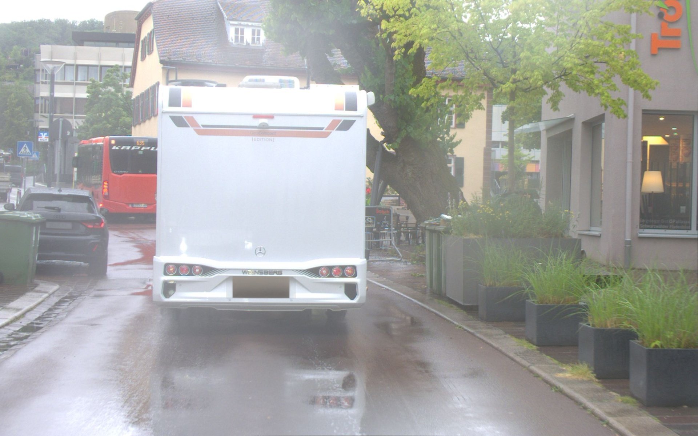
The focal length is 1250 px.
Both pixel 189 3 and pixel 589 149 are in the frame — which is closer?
pixel 589 149

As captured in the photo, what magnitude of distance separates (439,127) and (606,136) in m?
3.94

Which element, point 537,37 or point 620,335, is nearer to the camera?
point 620,335

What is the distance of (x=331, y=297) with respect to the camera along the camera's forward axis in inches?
506

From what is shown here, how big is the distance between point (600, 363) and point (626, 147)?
46.7 ft

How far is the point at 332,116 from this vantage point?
42.1ft

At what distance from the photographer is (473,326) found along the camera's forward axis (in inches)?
551

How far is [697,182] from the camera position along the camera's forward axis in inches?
1127

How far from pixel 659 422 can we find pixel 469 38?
8939mm

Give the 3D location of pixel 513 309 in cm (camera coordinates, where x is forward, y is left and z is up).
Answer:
(1426, -191, -109)

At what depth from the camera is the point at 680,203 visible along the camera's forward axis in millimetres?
28521

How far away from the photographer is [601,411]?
856cm

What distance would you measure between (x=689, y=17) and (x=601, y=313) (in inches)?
586

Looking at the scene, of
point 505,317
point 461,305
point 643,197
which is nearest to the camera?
point 505,317

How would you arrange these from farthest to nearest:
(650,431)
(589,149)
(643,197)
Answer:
(589,149) → (643,197) → (650,431)

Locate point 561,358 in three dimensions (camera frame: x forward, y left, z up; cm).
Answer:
(1155, -199, -133)

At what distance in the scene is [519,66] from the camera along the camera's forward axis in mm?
15913

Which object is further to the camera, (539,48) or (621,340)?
(539,48)

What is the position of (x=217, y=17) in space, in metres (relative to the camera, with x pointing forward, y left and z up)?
(63.55, 6.60, 9.92)

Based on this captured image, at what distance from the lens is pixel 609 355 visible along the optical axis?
381 inches

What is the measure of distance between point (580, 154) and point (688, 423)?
935 inches

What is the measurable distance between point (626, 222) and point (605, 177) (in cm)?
368

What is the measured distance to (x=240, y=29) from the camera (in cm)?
6293
